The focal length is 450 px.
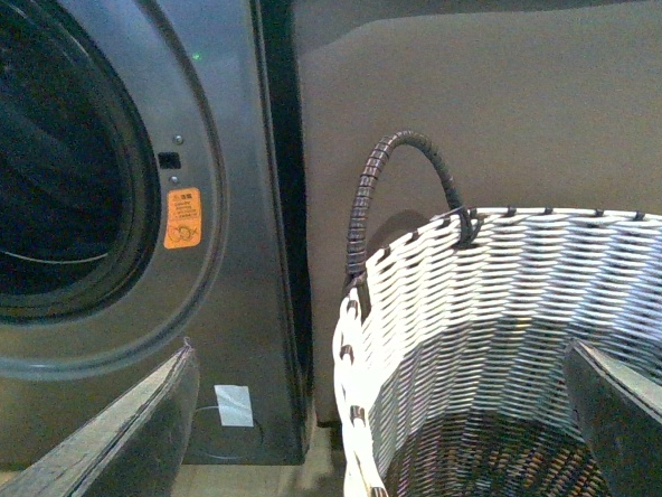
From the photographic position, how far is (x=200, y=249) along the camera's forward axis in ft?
1.460

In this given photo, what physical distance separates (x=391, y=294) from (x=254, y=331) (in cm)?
21.7

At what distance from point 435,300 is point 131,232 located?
304mm

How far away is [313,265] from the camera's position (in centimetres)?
47.5

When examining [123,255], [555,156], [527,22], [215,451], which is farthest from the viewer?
[215,451]

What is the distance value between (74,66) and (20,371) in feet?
1.280

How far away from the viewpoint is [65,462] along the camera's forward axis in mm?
63

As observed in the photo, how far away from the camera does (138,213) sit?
434 millimetres

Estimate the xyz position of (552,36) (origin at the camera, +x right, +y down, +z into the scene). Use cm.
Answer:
(17.3, -16.5, 34.4)

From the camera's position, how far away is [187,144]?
39.2 centimetres

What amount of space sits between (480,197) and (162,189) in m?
0.296

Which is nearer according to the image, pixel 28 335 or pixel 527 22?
pixel 527 22

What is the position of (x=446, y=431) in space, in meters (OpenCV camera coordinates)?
(0.130, 0.205, 0.493)

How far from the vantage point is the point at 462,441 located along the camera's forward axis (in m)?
0.504

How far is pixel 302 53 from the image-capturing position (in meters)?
0.366

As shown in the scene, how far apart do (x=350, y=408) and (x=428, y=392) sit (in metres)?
0.275

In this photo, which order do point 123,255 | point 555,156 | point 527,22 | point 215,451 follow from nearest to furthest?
point 527,22 → point 555,156 → point 123,255 → point 215,451

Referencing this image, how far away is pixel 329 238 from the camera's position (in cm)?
45.3

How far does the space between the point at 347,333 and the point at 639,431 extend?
17.3 centimetres

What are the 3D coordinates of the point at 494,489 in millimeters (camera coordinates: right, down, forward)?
(192, 283, 513)

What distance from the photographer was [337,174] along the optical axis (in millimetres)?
416

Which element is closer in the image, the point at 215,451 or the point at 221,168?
the point at 221,168
